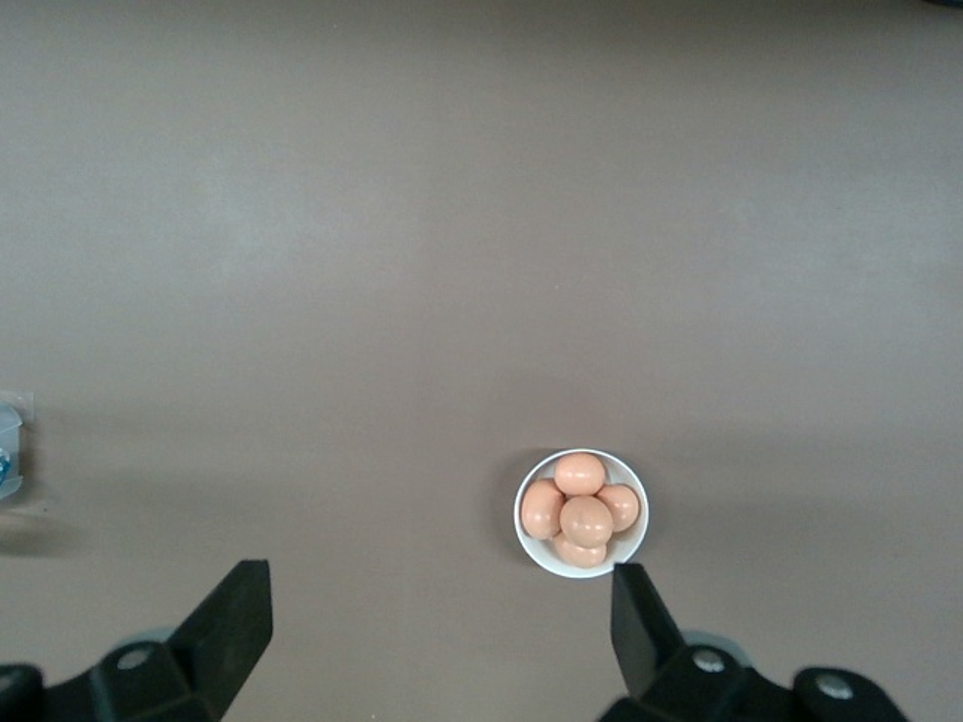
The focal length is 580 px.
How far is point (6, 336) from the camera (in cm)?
55.6
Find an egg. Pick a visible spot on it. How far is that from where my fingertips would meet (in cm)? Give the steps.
Where the fingertips would meet: at (446, 575), depth ≈ 16.4 cm
Egg: at (543, 500), depth ≈ 51.6 cm
Ahead = object depth - fingertip depth = 51.6 - 16.4 = 35.2 cm
Right of the fingertips ≈ 6.3 cm
Down from the fingertips ≈ 6.2 cm
Distance = √(ahead² + right² + down²) = √(35.2² + 6.3² + 6.2²) = 36.3 cm
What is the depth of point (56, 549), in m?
0.578
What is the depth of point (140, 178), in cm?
53.6
